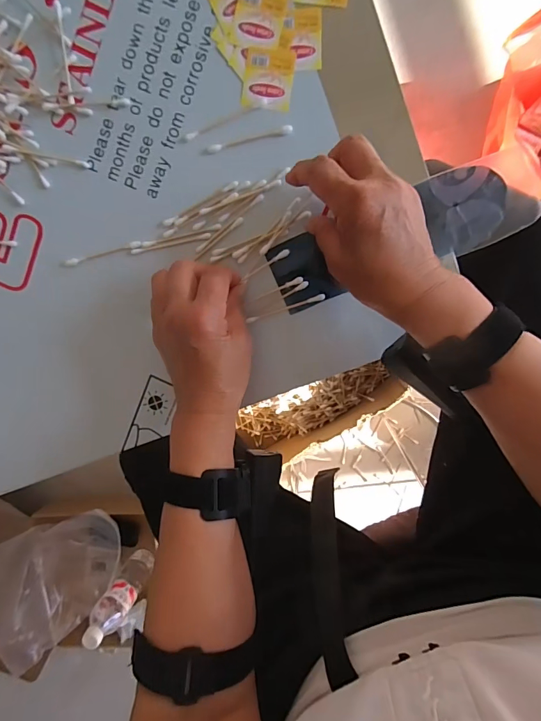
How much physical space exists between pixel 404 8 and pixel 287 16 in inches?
23.22

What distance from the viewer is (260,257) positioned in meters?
0.34

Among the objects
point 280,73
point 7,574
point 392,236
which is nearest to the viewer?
point 392,236

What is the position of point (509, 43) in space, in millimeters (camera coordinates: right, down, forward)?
(369, -488, 599)

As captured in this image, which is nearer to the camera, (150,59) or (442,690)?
(442,690)

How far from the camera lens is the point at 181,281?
0.29 m

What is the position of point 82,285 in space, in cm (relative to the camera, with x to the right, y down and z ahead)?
(-17.2, -6.9, 35.7)

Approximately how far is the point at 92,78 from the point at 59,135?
0.06 meters

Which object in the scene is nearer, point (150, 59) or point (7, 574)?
point (150, 59)

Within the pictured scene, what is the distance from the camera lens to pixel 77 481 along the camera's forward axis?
32.95 inches

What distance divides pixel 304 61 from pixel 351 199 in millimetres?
156

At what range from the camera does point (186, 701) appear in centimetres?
23.3

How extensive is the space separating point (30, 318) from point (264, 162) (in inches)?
10.19

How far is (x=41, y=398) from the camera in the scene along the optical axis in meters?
0.39

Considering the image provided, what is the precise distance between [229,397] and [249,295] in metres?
0.10

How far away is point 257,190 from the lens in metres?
0.33

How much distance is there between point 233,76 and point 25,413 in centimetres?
36.1

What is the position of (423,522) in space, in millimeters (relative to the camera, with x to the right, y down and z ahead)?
(140, 149, 358)

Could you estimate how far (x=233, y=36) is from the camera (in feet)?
1.02

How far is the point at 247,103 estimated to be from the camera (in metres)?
0.32

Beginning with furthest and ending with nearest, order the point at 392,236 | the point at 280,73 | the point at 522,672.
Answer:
the point at 280,73, the point at 392,236, the point at 522,672

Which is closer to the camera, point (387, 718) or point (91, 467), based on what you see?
point (387, 718)

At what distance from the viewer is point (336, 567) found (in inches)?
12.94
